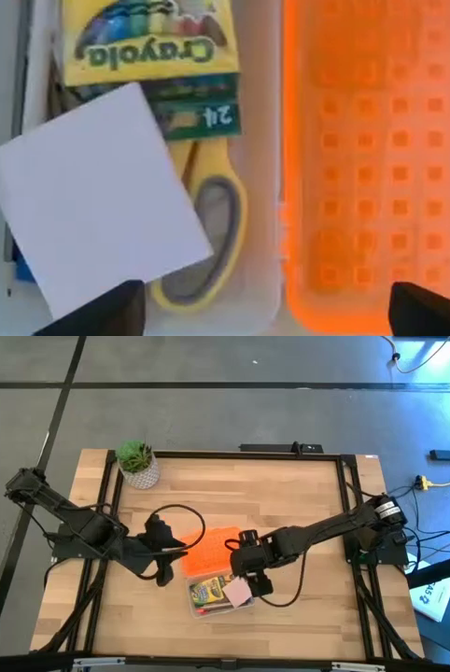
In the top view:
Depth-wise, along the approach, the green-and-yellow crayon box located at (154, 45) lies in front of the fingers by 9.3 centimetres.
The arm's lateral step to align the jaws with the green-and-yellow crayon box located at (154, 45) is 3.8 centimetres left.
